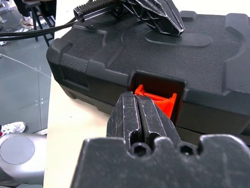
i need the depth for pixel 193,90 98 millimeters
Find the real distance, not the image one, between pixel 212,71 and pixel 103,66. 79 millimeters
depth from camera for pixel 176,126 115 millimeters
is pixel 76,31 behind pixel 103,66 depth-wise
Yes or no? yes
